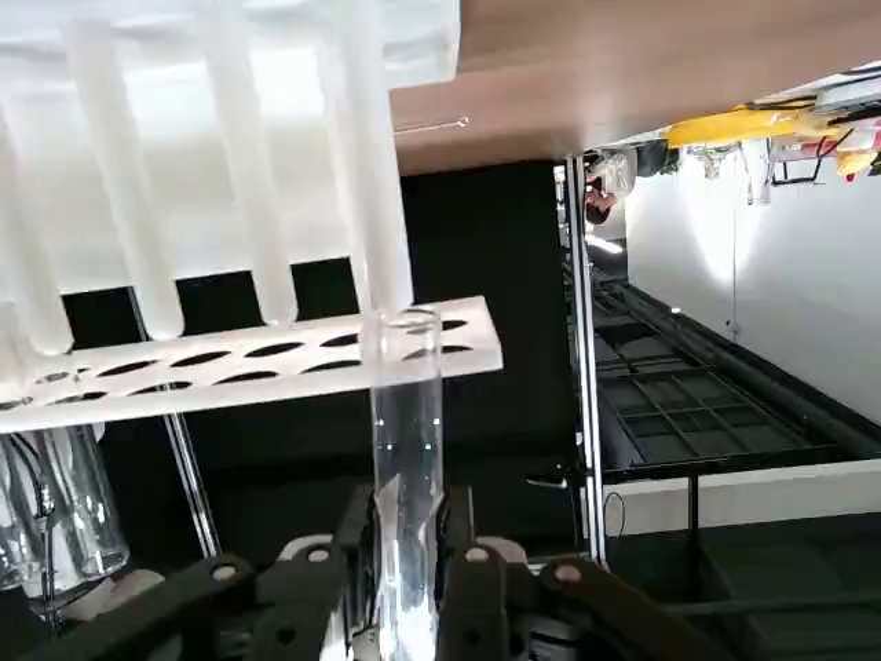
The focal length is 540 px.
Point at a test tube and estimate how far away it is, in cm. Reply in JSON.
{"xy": [399, 340], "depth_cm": 12.7}
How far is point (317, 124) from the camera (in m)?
0.154
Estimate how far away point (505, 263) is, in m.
1.388
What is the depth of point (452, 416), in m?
1.502
